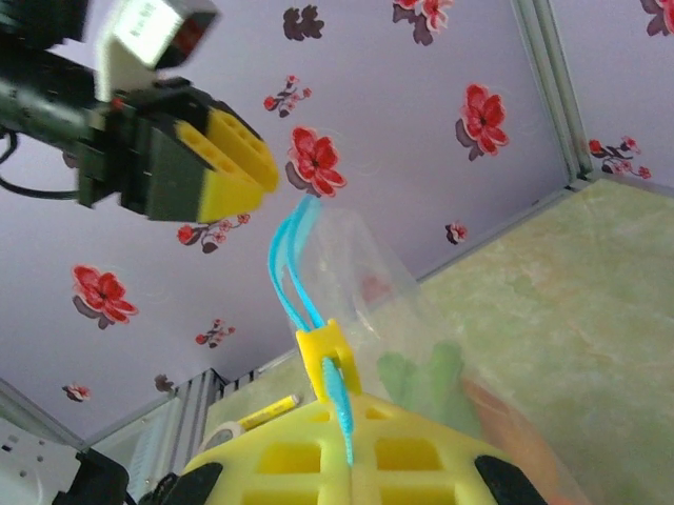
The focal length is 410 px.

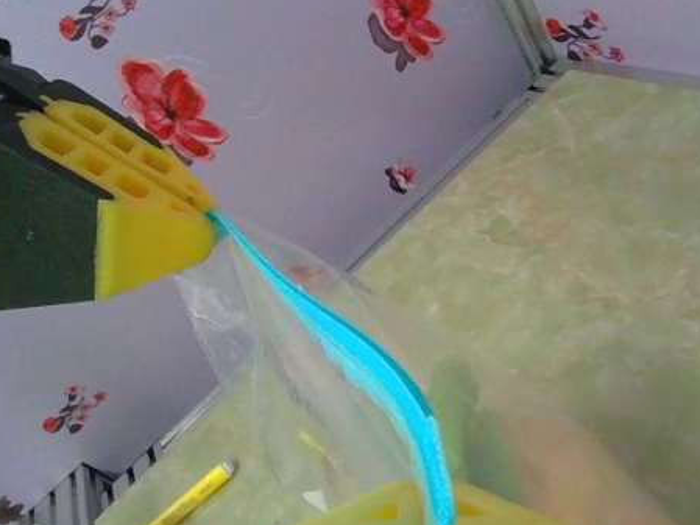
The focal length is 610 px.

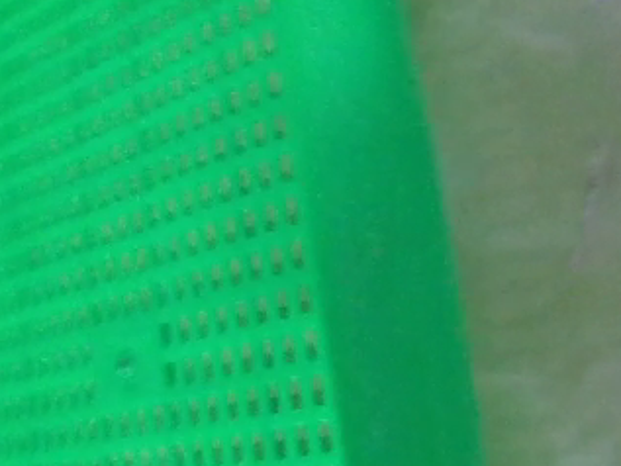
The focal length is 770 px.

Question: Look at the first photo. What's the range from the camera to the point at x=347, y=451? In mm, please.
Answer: 66 millimetres

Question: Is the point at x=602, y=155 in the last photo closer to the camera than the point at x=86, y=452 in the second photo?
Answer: yes

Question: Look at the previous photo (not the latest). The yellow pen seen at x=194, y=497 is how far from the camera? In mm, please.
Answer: 551 millimetres

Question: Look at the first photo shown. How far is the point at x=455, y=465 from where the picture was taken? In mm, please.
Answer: 61 millimetres

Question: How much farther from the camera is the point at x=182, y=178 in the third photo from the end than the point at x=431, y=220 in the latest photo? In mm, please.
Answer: 47 millimetres

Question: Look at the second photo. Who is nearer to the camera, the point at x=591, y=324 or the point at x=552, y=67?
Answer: the point at x=591, y=324

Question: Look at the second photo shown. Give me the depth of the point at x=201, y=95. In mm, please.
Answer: 631 millimetres

